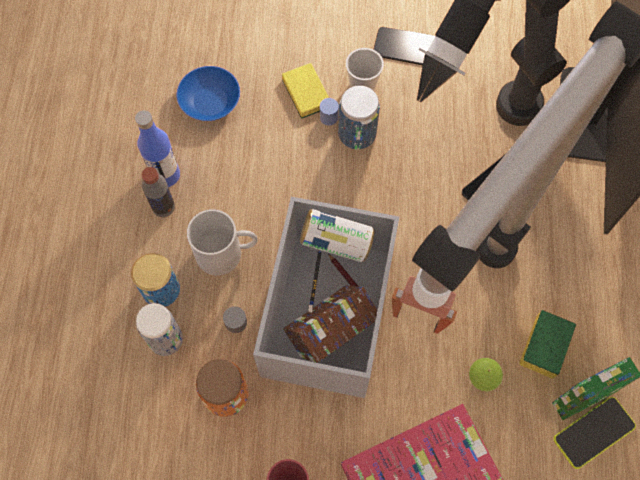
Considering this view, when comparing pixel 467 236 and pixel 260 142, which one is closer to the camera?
pixel 467 236

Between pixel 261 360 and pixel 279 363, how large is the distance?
32mm

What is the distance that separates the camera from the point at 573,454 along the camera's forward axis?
149.6 cm

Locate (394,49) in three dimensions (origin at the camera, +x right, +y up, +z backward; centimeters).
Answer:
(16.3, 41.8, -182.0)

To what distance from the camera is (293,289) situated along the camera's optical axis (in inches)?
63.76

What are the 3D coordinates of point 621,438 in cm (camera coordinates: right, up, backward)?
(54.8, -36.1, -150.8)

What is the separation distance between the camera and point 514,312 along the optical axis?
160.4cm

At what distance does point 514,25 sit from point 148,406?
3.717 ft

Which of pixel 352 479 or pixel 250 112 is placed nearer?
pixel 352 479

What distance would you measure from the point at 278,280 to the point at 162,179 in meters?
0.31

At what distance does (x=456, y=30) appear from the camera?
1.41 metres

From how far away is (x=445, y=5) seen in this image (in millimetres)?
1873

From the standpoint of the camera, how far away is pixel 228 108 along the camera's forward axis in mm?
1761

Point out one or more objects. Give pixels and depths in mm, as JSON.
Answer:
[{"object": "sponge", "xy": [305, 89], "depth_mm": 1763}]

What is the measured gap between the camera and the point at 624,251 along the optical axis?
5.416 feet

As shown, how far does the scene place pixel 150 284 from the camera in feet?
4.96

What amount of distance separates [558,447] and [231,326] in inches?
25.12

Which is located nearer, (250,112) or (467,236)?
(467,236)
